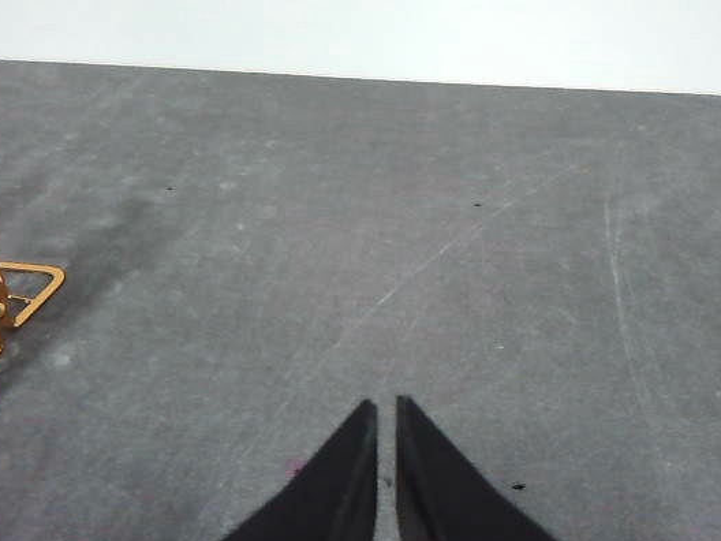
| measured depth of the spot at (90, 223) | 0.412 m. |
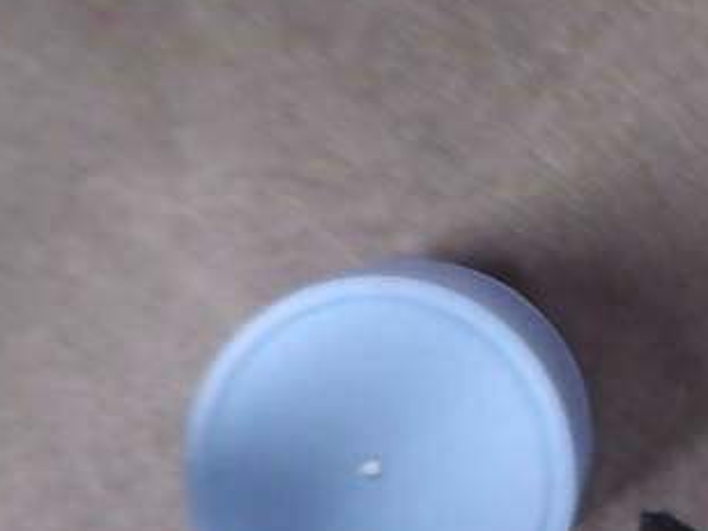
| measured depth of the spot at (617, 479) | 0.247 m. |
